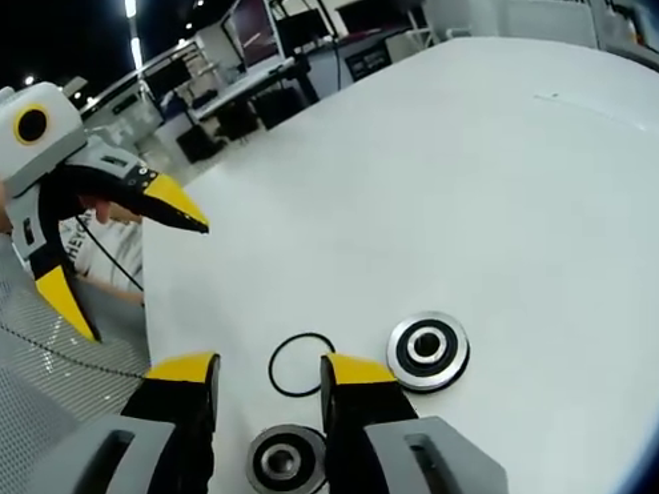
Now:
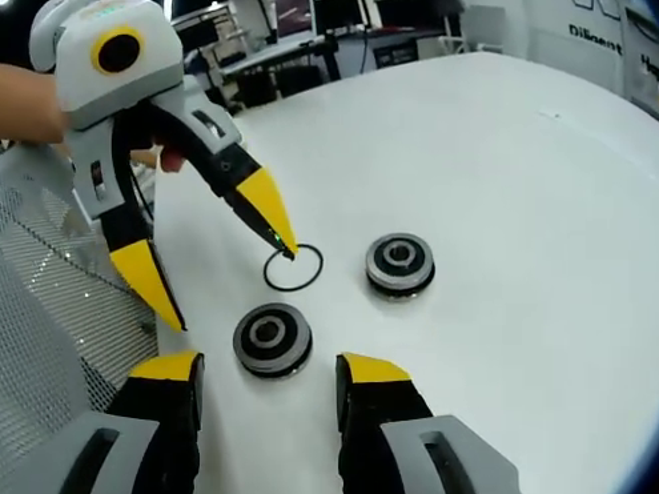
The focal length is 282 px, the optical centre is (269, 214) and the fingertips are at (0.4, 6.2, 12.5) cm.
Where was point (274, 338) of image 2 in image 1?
[290, 470]
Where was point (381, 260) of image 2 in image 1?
[405, 357]
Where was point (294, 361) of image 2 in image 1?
[314, 491]
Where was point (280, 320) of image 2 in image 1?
[293, 448]
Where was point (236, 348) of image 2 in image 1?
[250, 478]
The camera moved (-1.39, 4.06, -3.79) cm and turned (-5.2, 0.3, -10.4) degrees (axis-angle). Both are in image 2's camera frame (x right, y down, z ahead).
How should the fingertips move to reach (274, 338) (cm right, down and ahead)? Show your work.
Match in image 1: (290, 470)
Lens distortion: too large to triangulate
Depth by eye ≈ 13.3 cm
Right of the camera ≈ 0.3 cm
Down from the camera ≈ 6.3 cm
From the fingertips = (right, down, depth) - fingertips = (0.3, 6.3, 13.3) - (0.4, 6.2, 12.5) = (-0.1, 0.1, 0.8) cm
Between the fingers? maybe
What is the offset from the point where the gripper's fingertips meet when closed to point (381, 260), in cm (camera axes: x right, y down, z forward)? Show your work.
Match in image 1: (405, 357)
Lens distortion: too large to triangulate
Depth by eye ≈ 15.4 cm
Right of the camera ≈ 6.5 cm
Down from the camera ≈ 2.7 cm
From the fingertips = (right, down, depth) - fingertips = (6.5, 2.7, 15.4) - (0.4, 6.2, 12.5) = (6.1, -3.5, 2.9) cm
Between the fingers? no
